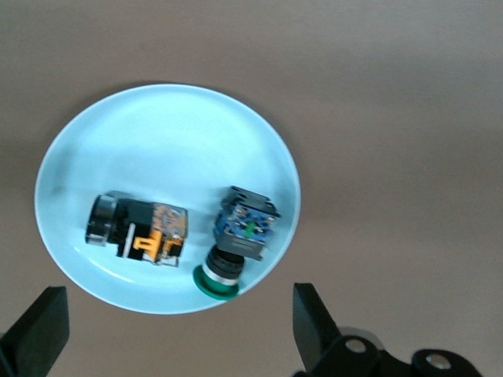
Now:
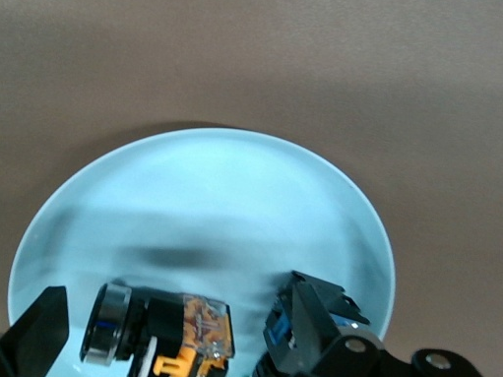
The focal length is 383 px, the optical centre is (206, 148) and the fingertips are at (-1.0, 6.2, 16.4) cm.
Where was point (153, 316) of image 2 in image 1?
[132, 213]
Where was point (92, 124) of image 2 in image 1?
[84, 84]
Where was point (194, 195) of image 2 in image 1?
[159, 133]
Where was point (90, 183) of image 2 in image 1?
[85, 126]
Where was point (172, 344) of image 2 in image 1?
[145, 227]
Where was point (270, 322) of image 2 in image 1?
[216, 222]
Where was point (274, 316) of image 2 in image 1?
[218, 217]
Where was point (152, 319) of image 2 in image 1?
[131, 214]
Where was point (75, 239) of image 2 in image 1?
[77, 166]
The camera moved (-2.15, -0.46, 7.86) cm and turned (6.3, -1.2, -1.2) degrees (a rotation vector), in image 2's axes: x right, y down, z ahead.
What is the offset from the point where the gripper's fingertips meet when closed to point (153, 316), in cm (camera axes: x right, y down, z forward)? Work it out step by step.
Match in image 1: (132, 213)
Lens distortion: small
Corrected for the turn = (132, 213) rotated by (-6.3, 1.2, 1.2) degrees = (137, 255)
Disparity in y = 255 - 316 = -61 px
Pixels from centre = 255 - 148 = 107 px
Depth = (focal length · move down - pixels from centre · move ahead) / disparity = (383 · (-0.46) - 107 · 7.86) / (-61) = (-176.18 - 841.02) / (-61) = -1017.2 / (-61) = 16.7 cm
Right of the camera = (x - centre x) · depth / focal length = (153 - 206) · 16.7 / 383 = -2.3 cm
Down from the camera = (y - centre y) · depth / focal length = (316 - 148) · 16.7 / 383 = 7.3 cm
Offset = (right, down, depth) - fingertips = (-2.3, 7.3, 16.7) - (-1.0, 6.2, 16.4) = (-1.3, 1.1, 0.3) cm
Would the fingertips close on that exact spot? maybe
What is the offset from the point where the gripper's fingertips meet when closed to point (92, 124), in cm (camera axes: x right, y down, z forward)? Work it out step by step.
Match in image 1: (84, 84)
Lens distortion: small
Corrected for the turn = (84, 84) rotated by (-6.3, 1.2, 1.2) degrees = (95, 125)
Disparity in x = 95 - 92 = 3 px, too small to triangulate
Estimated depth ≈ 17.3 cm
Right of the camera = (x - centre x) · depth / focal length = (92 - 206) · 17.3 / 383 = -5.1 cm
Down from the camera = (y - centre y) · depth / focal length = (124 - 148) · 17.3 / 383 = -1.1 cm
Offset = (right, down, depth) - fingertips = (-5.1, -1.1, 17.3) - (-1.0, 6.2, 16.4) = (-4.1, -7.3, 0.9) cm
Would the fingertips close on that exact spot? no
